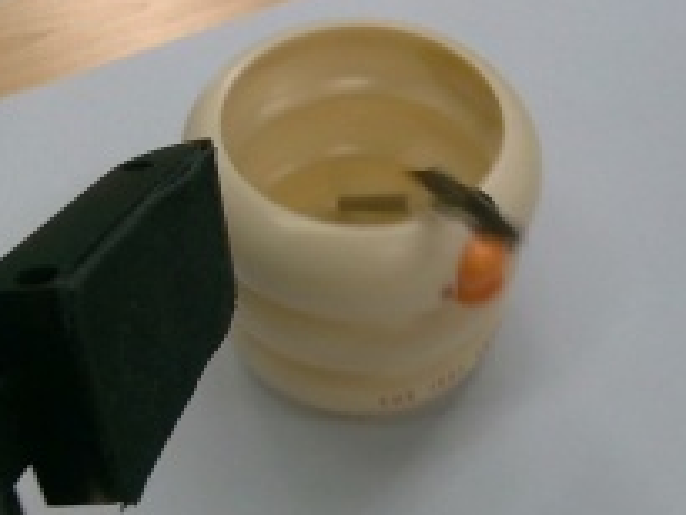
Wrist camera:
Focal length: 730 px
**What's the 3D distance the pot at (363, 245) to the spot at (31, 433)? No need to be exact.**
They're about 11 centimetres apart.

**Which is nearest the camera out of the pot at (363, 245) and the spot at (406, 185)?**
The pot at (363, 245), by the look of it.

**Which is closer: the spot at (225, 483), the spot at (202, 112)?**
The spot at (202, 112).

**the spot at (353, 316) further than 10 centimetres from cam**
Yes

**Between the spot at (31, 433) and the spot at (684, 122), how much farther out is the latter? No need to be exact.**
Around 25 centimetres, I think.

